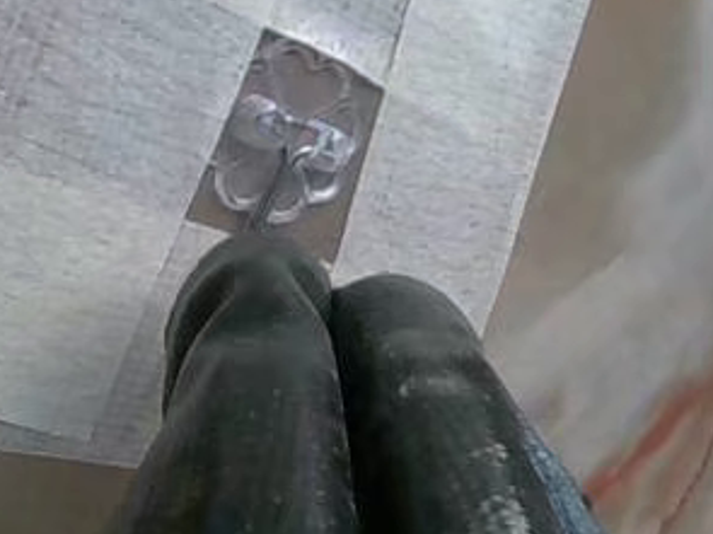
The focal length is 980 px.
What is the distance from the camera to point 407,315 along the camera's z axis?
0.08 metres

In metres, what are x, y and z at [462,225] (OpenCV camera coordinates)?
(0.015, -0.006, 0.149)

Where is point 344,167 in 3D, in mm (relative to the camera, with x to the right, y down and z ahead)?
(-2, -14, 135)

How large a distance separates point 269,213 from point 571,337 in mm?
67

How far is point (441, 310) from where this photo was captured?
8.6 centimetres

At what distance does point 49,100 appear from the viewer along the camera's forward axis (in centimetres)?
10.8

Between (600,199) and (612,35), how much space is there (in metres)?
0.03

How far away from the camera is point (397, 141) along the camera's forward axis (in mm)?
140

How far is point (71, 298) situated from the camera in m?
0.12

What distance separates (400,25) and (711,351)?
0.10m

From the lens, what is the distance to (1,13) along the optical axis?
0.10m

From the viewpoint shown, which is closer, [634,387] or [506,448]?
[506,448]

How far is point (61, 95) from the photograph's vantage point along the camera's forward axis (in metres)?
0.11

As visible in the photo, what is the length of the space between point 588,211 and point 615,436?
0.155 feet

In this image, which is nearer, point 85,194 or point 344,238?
point 85,194

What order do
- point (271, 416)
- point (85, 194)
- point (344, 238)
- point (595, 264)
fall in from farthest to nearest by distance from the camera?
point (595, 264) → point (344, 238) → point (85, 194) → point (271, 416)

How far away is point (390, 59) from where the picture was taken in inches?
5.36

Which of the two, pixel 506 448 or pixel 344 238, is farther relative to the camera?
pixel 344 238

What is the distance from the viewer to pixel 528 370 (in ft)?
0.55

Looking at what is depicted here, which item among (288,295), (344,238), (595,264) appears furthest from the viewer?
(595,264)

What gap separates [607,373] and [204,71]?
98 mm

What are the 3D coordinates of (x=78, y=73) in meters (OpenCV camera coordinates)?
(-0.032, -0.022, 0.109)
